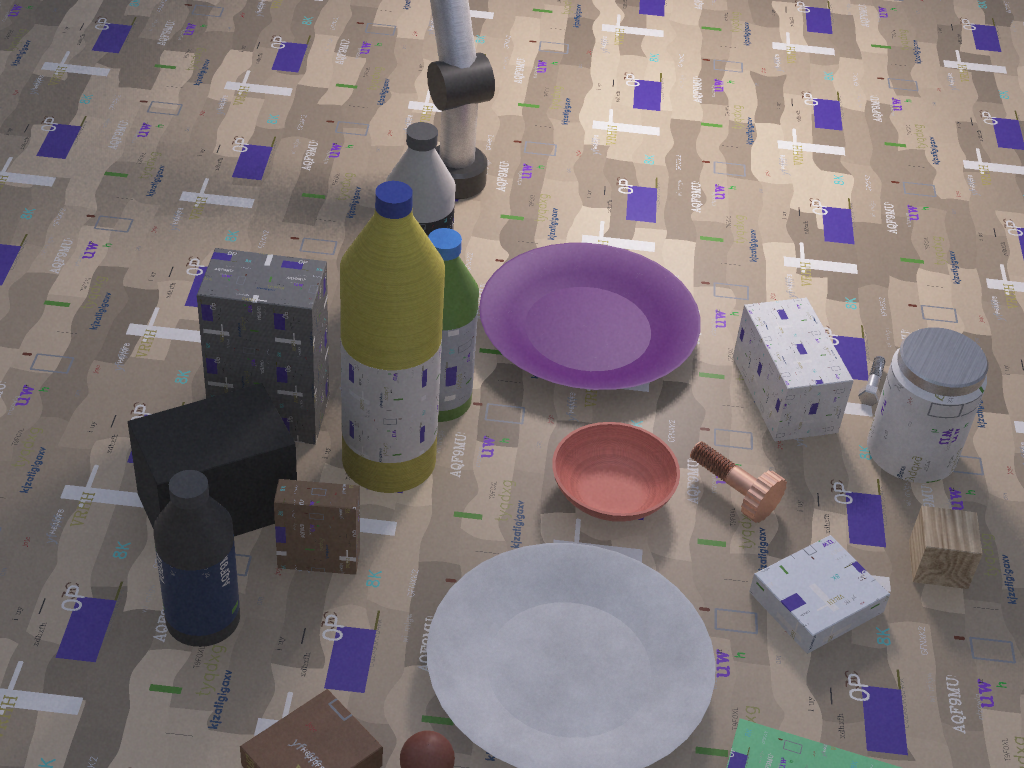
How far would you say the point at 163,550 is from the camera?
125.5cm

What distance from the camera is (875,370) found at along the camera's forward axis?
5.283 feet

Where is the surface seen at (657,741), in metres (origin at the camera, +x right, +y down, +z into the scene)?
(0.116, 0.285, 1.271)

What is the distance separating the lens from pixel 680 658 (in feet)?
4.387

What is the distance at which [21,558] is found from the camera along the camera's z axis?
1.384 metres

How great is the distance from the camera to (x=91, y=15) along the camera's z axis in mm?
2018

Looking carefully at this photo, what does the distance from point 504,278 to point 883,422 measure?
1.379 feet

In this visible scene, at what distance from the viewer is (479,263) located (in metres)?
1.714

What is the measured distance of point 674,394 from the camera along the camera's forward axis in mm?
1587

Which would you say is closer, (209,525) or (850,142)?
(209,525)

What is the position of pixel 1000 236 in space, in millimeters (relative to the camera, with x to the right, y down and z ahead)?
(553, -167, 1809)

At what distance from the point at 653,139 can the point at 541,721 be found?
84.3 centimetres

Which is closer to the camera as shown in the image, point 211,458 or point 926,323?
point 211,458

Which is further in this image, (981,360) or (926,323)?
(926,323)

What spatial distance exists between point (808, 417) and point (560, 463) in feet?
0.821

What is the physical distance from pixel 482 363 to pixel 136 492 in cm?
36.6

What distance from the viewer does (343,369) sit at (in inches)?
54.97
